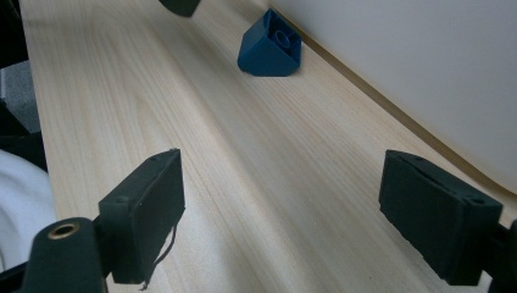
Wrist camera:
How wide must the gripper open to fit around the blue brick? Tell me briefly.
It's about 43 mm across.
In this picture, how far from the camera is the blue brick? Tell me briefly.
173 mm or so.
